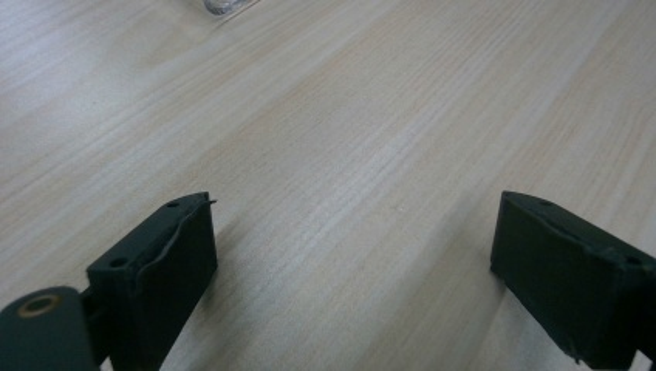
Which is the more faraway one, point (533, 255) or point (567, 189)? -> Point (567, 189)
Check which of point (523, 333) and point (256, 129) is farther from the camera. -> Point (256, 129)
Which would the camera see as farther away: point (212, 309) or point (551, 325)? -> Point (212, 309)
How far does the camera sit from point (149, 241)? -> 6.5 cm
